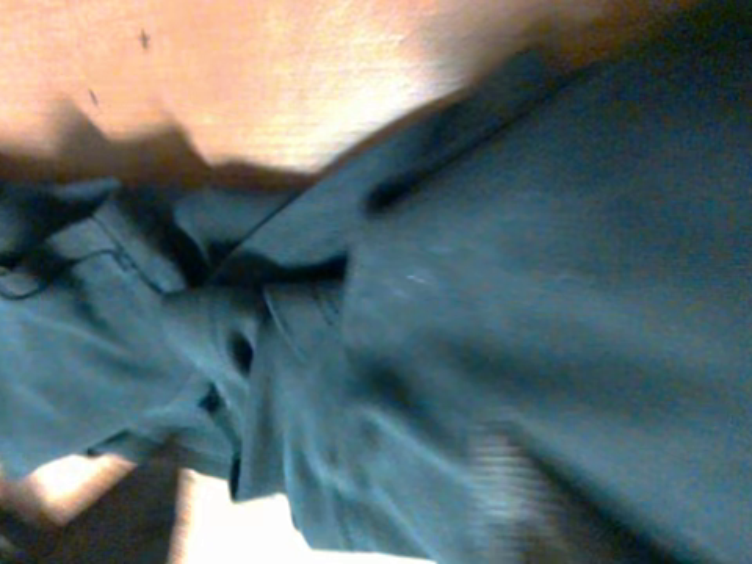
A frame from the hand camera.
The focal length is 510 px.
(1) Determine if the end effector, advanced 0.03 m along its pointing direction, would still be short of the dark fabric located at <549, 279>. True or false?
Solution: true
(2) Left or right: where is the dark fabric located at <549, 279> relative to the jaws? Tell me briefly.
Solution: Compared with the jaws, the dark fabric located at <549, 279> is off to the right.
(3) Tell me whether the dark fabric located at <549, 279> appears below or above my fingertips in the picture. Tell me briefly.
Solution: In the picture, the dark fabric located at <549, 279> is above the fingertips.
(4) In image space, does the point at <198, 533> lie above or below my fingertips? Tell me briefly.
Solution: The point at <198, 533> appears below the fingertips in the image.
